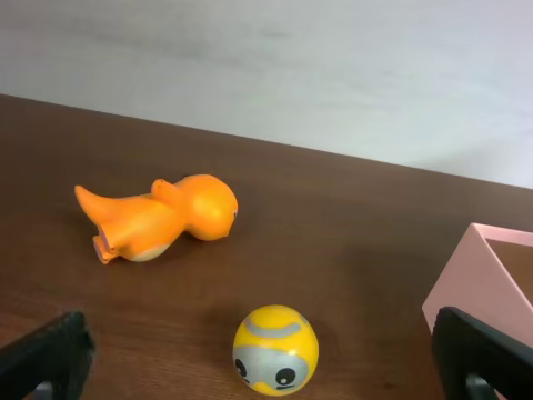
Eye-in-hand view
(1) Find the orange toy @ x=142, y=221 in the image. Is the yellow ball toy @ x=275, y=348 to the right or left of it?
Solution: Right
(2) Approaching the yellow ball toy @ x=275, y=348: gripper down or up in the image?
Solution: Down
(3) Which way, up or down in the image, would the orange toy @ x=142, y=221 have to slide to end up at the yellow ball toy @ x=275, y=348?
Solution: Down
